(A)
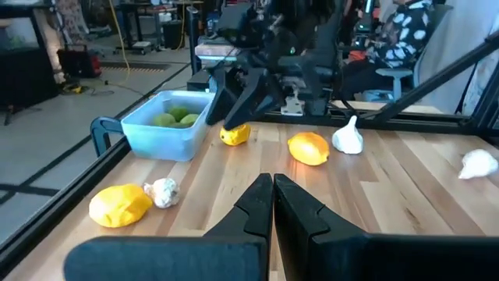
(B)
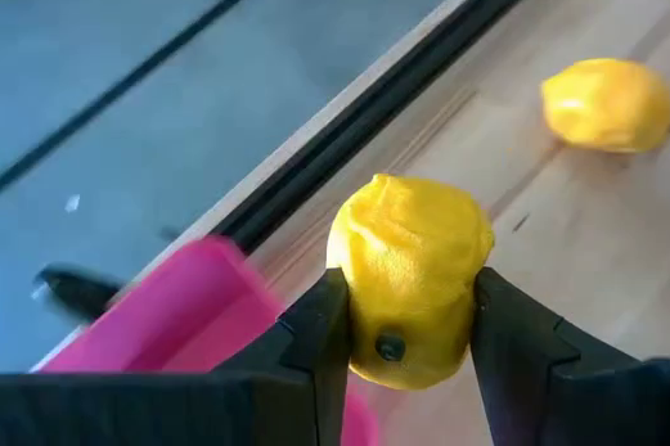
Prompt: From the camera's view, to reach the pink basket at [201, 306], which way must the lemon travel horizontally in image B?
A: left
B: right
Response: A

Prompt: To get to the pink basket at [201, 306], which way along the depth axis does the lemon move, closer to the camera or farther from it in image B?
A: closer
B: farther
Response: B

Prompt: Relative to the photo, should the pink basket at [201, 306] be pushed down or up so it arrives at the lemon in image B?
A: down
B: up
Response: B

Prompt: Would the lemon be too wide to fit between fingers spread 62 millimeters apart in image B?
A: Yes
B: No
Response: B

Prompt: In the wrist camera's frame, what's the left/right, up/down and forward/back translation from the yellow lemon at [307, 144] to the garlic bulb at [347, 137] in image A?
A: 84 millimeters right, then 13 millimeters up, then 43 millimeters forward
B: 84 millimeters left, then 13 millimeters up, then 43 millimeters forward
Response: A

